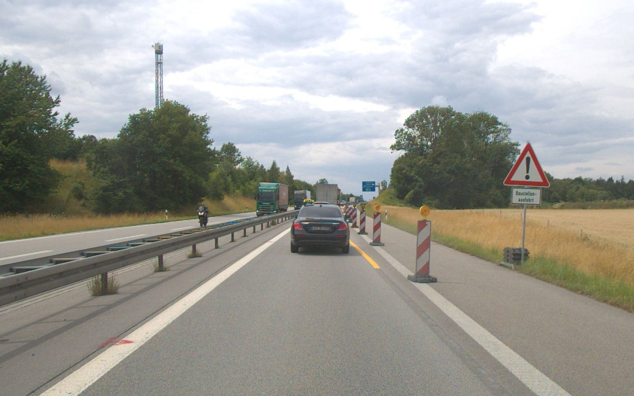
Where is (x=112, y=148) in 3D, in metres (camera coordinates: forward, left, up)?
(74.34, 23.61, 5.45)

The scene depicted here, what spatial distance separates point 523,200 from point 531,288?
4185 mm

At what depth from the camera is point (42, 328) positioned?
8.44 m

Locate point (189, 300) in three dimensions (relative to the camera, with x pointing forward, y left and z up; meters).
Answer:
(10.02, 1.99, -1.52)

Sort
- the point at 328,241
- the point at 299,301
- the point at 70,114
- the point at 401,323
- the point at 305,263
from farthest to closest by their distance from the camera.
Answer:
the point at 70,114
the point at 328,241
the point at 305,263
the point at 299,301
the point at 401,323

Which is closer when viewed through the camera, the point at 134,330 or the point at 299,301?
the point at 134,330

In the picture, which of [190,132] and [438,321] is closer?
[438,321]

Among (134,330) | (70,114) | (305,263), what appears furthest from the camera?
(70,114)

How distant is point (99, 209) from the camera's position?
72.3 metres

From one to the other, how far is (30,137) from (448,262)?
56450mm

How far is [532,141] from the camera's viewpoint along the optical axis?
15571mm

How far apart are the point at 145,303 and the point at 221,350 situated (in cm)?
365

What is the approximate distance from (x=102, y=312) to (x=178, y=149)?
70.6m

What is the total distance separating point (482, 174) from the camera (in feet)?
51.6

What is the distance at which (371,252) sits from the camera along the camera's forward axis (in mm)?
20184

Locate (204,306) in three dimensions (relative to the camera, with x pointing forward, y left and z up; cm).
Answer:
(937, 165, -152)

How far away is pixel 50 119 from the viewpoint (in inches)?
2523

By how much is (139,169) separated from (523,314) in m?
73.6

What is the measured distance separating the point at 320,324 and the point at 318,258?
32.1 ft

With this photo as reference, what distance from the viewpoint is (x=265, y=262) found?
1648cm

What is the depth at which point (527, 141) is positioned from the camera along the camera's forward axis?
51.4 ft

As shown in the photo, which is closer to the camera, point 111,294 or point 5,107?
point 111,294

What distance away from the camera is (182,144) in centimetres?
7848
